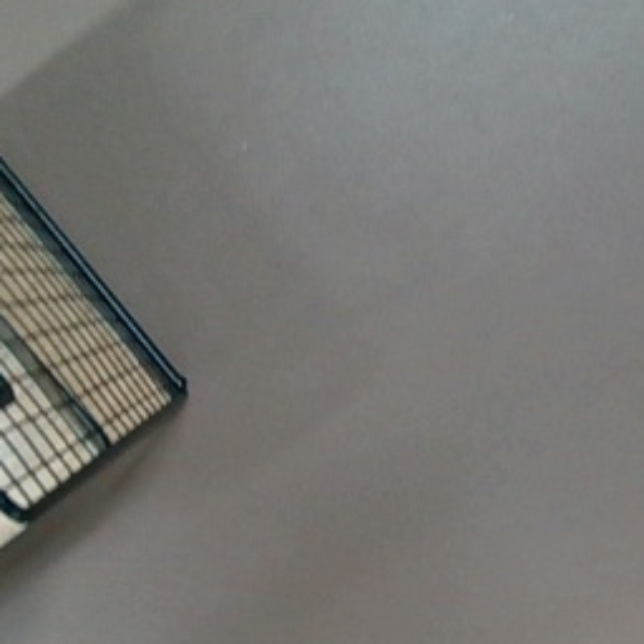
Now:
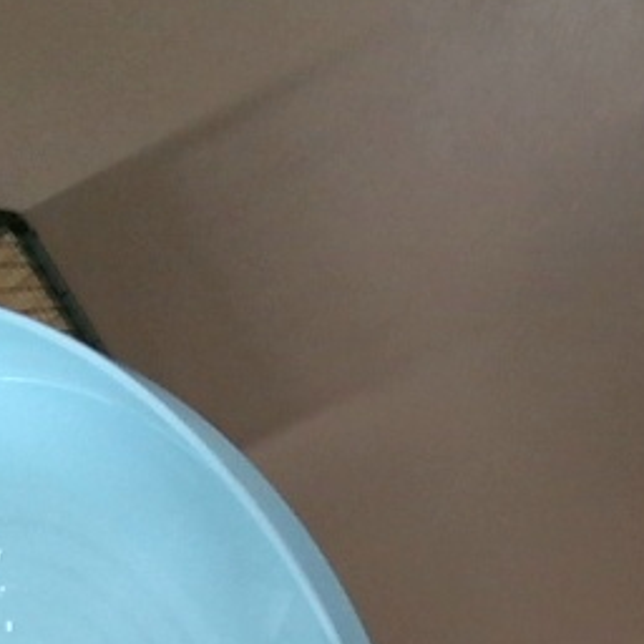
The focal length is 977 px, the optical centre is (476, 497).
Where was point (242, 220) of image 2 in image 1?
[234, 88]
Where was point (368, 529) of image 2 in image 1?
[440, 445]
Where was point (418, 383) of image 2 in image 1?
[475, 258]
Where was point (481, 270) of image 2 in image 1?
[530, 107]
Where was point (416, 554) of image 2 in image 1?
[501, 466]
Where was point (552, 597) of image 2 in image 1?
out of view
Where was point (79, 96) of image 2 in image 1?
out of view
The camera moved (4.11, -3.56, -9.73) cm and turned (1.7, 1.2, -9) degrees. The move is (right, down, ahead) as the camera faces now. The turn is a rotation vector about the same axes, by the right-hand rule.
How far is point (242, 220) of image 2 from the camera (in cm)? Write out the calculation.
Same point in image 1: (234, 88)
Lens distortion: small
Without the rotation = (234, 88) rotated by (-1.7, -1.2, 9) degrees = (280, 86)
Shift in y = 86 − 220 = -134 px
Pixels from centre = 86 − 497 = -411 px
Depth = (focal length × move down − pixels from centre × move ahead) / shift = (977 × (-3.56) − (-411) × (-9.73)) / (-134) = (-3478.12 − 3999.03) / (-134) = -7477.15 / (-134) = 55.8 cm
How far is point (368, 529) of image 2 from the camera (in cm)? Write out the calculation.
Same point in image 1: (440, 445)
Lens distortion: small
Without the rotation = (440, 445) rotated by (-1.7, -1.2, 9) degrees = (426, 467)
Shift in y = 467 − 529 = -62 px
Pixels from centre = 467 − 497 = -30 px
Depth = (focal length × move down − pixels from centre × move ahead) / shift = (977 × (-3.56) − (-30) × (-9.73)) / (-62) = (-3478.12 − 291.9) / (-62) = -3770.02 / (-62) = 60.8 cm
